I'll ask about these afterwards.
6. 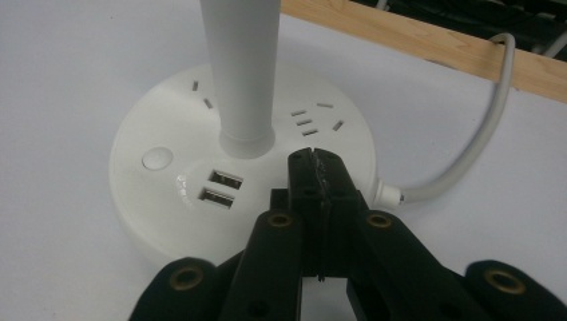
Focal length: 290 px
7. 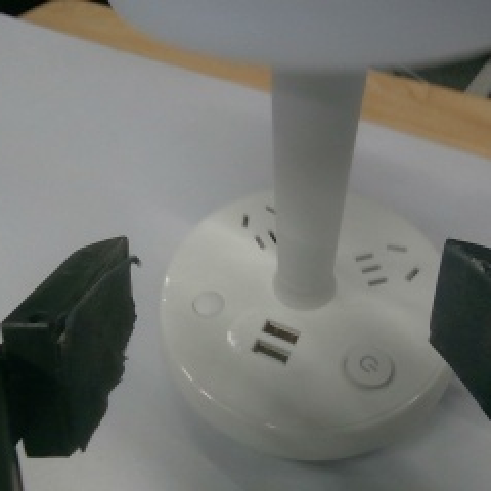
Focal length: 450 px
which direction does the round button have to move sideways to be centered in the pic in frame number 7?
left
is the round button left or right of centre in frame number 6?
left
